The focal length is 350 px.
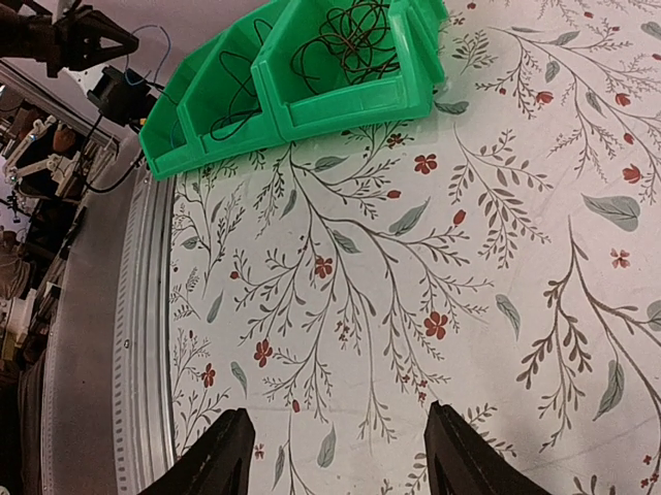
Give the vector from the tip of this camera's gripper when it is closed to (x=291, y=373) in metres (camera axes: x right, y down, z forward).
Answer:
(-0.027, 0.030, 0.121)

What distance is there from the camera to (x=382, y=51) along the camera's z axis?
289 millimetres

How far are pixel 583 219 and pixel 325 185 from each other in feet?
0.590

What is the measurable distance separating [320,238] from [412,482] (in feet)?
0.545

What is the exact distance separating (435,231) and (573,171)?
0.292 ft

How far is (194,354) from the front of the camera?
278 millimetres

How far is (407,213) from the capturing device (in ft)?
0.698

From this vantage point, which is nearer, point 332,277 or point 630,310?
point 630,310

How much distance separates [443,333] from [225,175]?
0.282 meters

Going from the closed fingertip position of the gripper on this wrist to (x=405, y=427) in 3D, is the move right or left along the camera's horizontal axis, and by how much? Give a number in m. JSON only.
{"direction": "right", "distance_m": 0.036}

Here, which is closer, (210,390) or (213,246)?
(210,390)

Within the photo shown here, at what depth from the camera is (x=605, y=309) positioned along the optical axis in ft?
0.419

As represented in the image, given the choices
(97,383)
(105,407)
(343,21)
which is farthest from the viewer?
(97,383)

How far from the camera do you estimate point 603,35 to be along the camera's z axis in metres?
0.170

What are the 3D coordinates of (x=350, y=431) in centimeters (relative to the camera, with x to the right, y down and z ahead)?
(1.0, 10.4, 17.7)

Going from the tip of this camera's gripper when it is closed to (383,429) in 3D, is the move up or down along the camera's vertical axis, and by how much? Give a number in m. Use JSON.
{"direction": "down", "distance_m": 0.045}

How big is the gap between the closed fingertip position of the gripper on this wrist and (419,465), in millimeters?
91

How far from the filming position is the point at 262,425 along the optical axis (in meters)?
0.210

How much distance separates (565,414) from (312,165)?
246 millimetres

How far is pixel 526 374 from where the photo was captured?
139 millimetres

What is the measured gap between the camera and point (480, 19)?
9.57 inches

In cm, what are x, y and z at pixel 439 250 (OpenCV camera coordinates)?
(6.0, 0.3, 19.2)

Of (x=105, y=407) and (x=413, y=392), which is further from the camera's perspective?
(x=105, y=407)

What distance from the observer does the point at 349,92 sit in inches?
8.74

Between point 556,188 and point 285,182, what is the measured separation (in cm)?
20.9

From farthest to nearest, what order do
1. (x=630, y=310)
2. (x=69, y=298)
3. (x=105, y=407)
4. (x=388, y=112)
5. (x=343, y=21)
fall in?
(x=69, y=298) > (x=105, y=407) > (x=343, y=21) > (x=388, y=112) > (x=630, y=310)

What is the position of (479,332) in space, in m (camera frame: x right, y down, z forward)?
(0.073, 0.044, 0.161)
